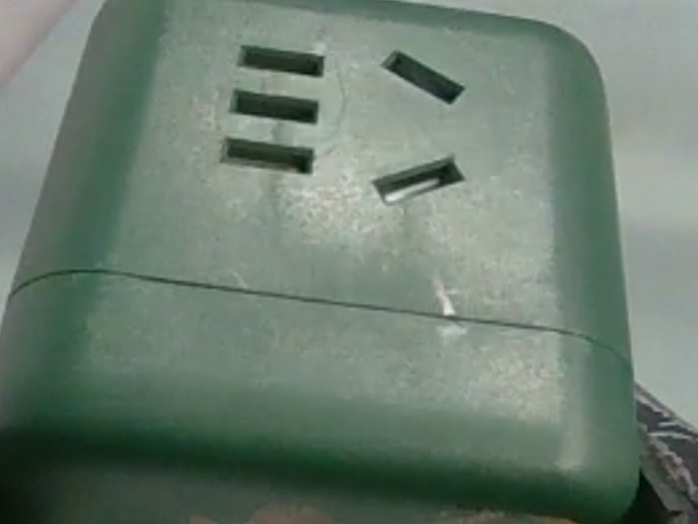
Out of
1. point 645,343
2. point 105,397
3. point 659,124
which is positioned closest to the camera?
point 105,397

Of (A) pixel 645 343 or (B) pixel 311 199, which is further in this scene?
(A) pixel 645 343

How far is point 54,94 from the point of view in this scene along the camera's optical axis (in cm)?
78.3

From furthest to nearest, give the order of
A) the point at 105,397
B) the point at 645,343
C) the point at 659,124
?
the point at 659,124 → the point at 645,343 → the point at 105,397

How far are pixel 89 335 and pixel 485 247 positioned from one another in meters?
0.04

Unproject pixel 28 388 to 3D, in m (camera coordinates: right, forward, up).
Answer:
(-0.026, 0.094, -0.010)

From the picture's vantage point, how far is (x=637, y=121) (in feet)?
2.02

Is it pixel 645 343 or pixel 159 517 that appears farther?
pixel 645 343

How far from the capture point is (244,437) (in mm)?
93

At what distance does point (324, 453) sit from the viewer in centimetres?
9.4

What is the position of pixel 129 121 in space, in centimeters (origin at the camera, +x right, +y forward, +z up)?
(-2.1, 10.9, 1.3)

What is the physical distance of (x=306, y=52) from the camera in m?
0.12

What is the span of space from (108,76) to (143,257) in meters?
0.02

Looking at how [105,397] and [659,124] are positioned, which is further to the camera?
[659,124]

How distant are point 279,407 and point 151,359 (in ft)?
0.04

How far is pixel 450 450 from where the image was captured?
9.5cm

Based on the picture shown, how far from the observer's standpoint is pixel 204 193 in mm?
105

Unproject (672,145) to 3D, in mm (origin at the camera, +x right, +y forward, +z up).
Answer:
(167, 598, 60)

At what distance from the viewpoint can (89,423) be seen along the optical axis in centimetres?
9.3

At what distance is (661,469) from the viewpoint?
0.332 feet

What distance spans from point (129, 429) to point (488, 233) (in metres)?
0.04

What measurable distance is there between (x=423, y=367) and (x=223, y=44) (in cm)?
4.0
